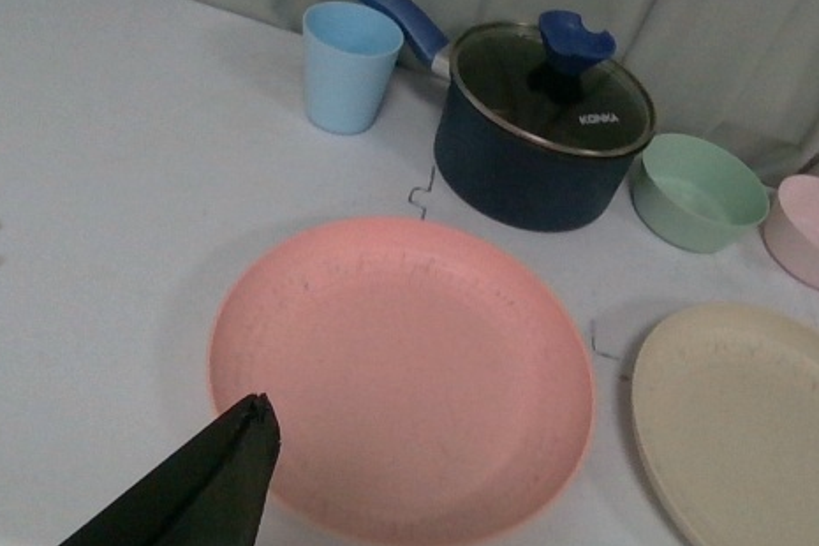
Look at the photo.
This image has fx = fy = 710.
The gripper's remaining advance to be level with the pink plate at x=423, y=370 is ten inches.
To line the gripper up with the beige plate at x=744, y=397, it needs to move seven inches to the right.
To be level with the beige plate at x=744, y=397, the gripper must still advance twelve inches.
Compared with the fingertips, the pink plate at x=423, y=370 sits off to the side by two inches to the left.
